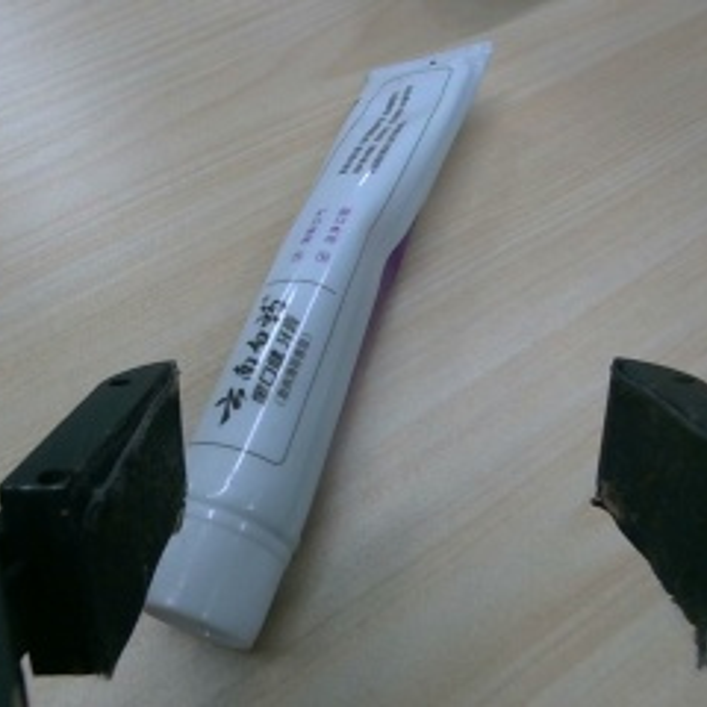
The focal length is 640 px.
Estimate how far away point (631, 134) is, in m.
0.216
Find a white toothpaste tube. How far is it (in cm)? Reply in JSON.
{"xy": [260, 443], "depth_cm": 13.0}
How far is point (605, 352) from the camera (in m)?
0.171
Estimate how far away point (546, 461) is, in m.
0.156
